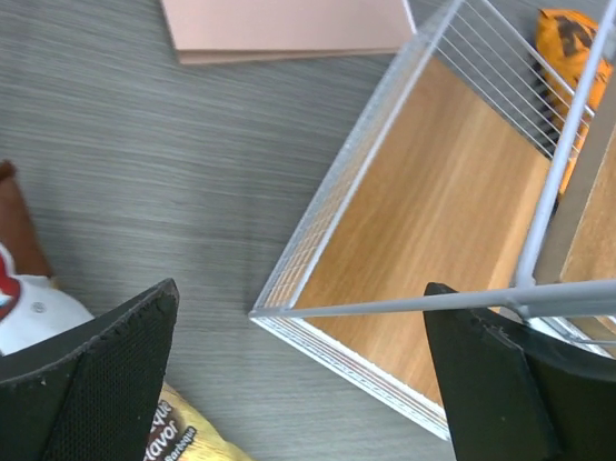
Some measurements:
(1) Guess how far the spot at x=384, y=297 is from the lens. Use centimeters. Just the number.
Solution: 34.5
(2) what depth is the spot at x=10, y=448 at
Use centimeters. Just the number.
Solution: 6.3
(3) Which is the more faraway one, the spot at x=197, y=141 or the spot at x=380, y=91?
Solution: spot at x=380, y=91
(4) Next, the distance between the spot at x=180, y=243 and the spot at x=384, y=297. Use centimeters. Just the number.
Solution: 16.0
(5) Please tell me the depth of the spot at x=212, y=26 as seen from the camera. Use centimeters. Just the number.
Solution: 33.0
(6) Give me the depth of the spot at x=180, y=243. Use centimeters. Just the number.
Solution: 30.1
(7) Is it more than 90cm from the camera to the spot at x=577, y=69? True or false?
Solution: false
